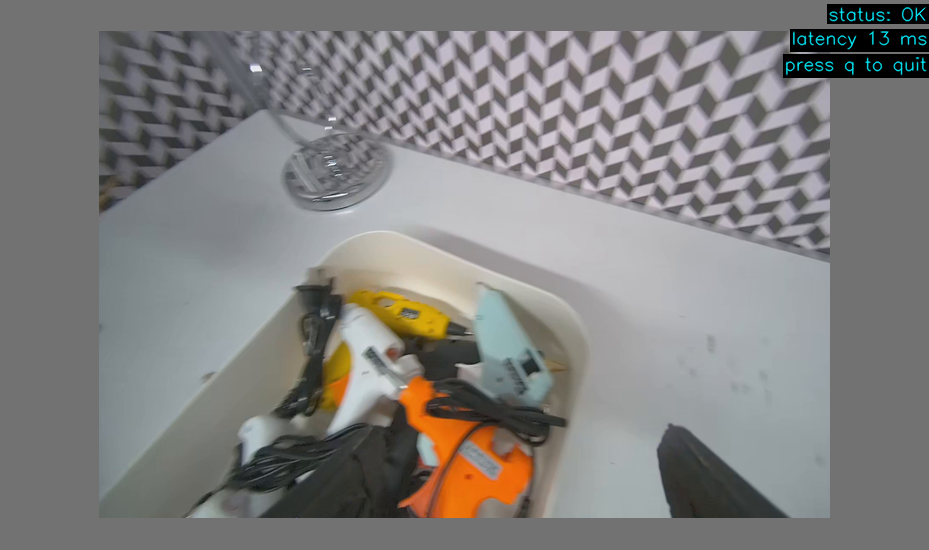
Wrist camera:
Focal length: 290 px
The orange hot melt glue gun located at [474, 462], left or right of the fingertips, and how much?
left by 0.017 meters
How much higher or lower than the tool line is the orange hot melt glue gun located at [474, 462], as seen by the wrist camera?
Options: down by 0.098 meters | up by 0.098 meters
down by 0.098 meters
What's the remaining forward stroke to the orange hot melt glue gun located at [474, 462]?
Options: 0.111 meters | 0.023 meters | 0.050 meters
0.050 meters
